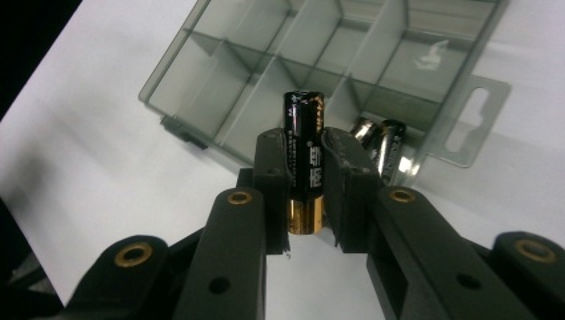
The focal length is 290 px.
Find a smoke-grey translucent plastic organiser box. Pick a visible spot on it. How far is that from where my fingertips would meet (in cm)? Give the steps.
Where the fingertips would meet: pixel (304, 176), depth ≈ 11.2 cm
Smoke-grey translucent plastic organiser box: pixel (385, 54), depth ≈ 17.6 cm
Ahead = object depth − fingertip depth = 17.6 − 11.2 = 6.4 cm
Right of the fingertips ≈ 5.4 cm
Down from the fingertips ≈ -7.1 cm
Total distance = √(ahead² + right² + down²) = √(6.4² + 5.4² + (-7.1)²) = 11.0 cm
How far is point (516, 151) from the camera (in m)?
0.143
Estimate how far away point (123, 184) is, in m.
0.258
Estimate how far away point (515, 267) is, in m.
0.055
